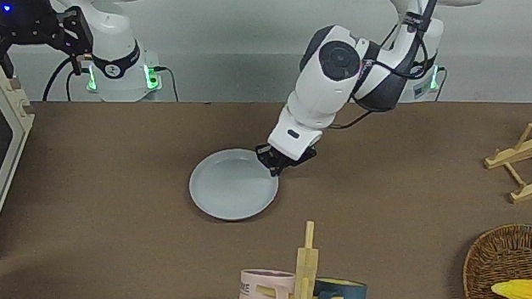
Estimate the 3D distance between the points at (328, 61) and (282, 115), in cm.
14.2
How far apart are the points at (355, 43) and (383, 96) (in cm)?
10.2
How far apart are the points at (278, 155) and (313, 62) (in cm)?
24.3
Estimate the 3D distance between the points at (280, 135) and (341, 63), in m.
0.164
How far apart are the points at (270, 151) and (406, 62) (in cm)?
29.8
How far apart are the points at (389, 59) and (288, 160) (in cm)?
27.8
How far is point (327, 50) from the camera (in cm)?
81.7
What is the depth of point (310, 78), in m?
0.832
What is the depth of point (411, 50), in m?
0.884
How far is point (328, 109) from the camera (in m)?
0.865
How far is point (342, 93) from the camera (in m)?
0.839
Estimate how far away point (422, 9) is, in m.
0.861
